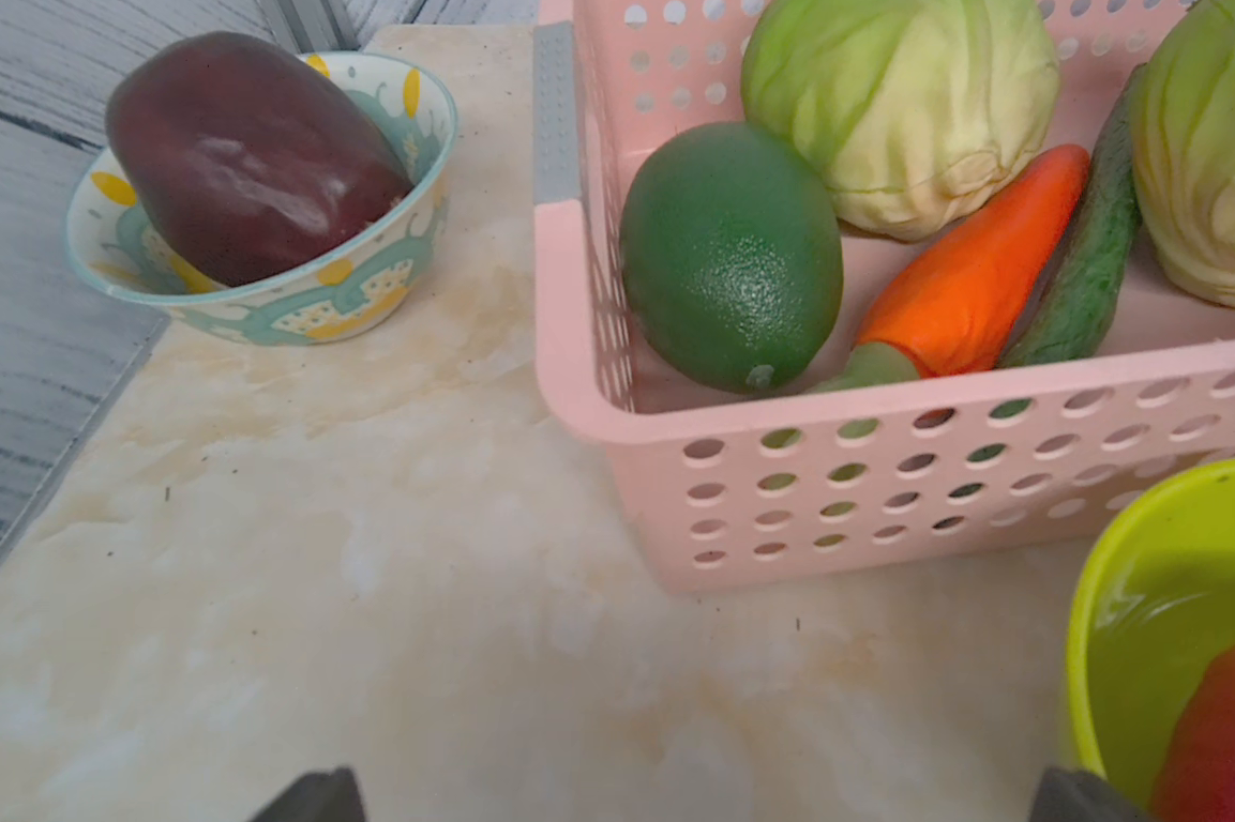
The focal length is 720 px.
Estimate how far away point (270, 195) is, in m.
0.199
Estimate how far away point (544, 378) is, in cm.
12.7
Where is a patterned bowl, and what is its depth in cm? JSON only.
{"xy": [339, 294], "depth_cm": 20.9}
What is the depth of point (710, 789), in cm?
15.9
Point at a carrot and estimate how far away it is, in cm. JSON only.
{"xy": [945, 311], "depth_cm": 19.8}
